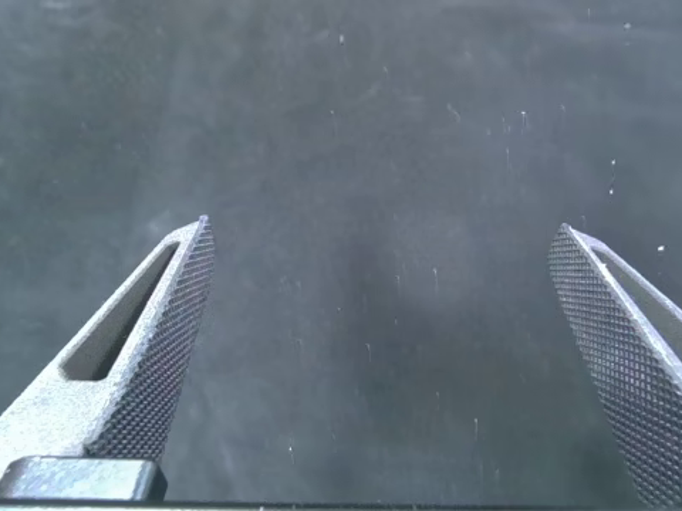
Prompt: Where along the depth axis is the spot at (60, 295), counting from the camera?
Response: 195 mm

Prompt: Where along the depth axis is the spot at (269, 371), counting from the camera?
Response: 187 mm

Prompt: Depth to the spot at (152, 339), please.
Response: 90 mm

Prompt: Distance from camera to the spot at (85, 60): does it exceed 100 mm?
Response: yes

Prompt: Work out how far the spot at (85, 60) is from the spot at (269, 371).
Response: 191 mm

